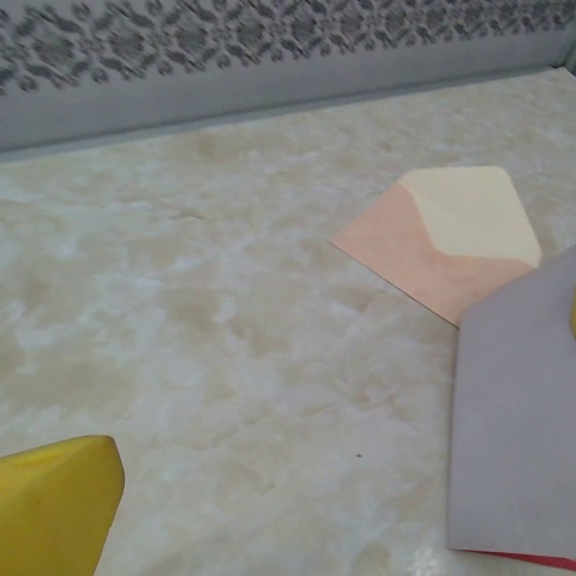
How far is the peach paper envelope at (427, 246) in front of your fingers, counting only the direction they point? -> Around 13.3 in.
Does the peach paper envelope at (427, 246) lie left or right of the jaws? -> Right.
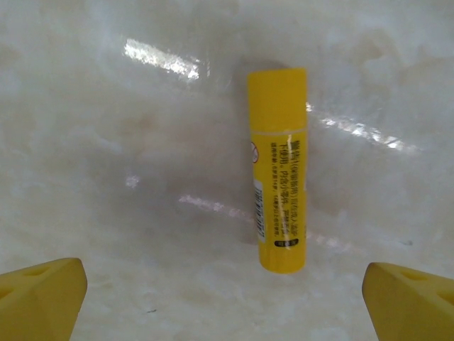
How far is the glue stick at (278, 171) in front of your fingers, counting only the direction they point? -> Around 1.6 in.
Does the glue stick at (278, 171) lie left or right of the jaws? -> Right.
